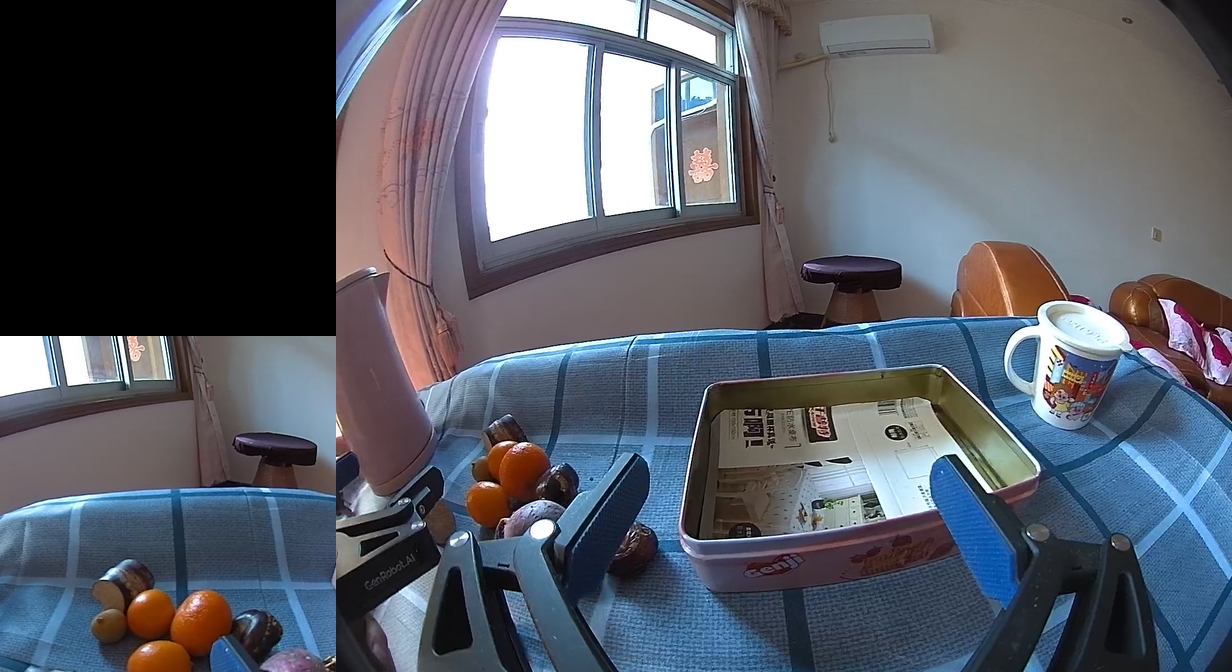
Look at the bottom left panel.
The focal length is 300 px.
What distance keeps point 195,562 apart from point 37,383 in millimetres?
1229

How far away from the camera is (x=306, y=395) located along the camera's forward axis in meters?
2.121

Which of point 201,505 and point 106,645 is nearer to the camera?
point 106,645

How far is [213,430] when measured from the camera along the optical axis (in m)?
2.327

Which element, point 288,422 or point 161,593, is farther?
point 288,422

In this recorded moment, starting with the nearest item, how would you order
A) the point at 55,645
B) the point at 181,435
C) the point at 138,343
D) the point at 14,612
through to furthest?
the point at 55,645
the point at 14,612
the point at 138,343
the point at 181,435

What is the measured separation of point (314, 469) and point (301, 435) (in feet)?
0.957

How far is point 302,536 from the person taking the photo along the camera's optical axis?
297 millimetres

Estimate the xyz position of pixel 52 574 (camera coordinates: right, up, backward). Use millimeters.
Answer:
(-111, -68, -271)

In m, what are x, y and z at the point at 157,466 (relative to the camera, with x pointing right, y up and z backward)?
(-0.059, 0.239, -1.918)

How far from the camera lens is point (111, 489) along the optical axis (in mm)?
1549

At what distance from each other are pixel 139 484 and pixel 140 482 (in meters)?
0.014

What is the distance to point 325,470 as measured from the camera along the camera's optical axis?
225.8cm

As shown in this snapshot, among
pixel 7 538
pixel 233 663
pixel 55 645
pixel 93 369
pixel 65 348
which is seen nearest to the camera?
pixel 233 663

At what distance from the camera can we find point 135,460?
1.704m

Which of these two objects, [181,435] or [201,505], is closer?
[201,505]

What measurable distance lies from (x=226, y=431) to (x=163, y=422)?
0.805 metres

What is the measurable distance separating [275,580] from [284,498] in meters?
0.094

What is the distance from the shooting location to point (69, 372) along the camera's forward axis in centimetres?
134.6

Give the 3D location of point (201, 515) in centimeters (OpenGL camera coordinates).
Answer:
(3.4, -1.1, -30.5)

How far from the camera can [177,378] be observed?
212.9 centimetres

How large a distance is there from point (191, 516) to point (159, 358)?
2050 millimetres

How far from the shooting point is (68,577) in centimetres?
26.8
